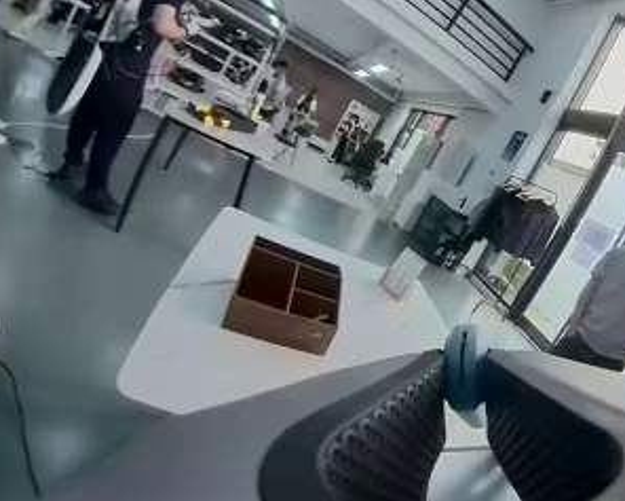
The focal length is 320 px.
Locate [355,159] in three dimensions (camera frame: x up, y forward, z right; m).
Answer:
(1.641, 5.752, 0.721)

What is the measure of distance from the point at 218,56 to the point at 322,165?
265.2 centimetres

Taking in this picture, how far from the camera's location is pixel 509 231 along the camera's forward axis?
2917mm

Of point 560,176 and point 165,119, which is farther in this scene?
point 560,176

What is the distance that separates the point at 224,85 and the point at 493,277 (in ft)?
13.826

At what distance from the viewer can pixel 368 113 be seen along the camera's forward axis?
595.1 centimetres

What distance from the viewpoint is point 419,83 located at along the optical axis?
5.059 meters

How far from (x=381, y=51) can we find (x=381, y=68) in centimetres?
47.1

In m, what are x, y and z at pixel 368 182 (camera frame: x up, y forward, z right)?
(1.225, 5.790, 0.971)

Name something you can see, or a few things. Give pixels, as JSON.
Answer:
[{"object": "box", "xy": [283, 292]}]

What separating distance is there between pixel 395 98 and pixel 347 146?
1.390m

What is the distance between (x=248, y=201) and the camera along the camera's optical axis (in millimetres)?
3291

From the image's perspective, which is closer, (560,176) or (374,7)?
(560,176)

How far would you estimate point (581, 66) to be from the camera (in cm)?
265.0

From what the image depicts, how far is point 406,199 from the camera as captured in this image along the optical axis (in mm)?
4726

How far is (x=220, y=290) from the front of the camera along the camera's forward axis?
69.0 centimetres

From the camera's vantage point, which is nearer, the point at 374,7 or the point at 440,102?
the point at 374,7

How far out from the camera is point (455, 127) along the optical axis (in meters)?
4.928
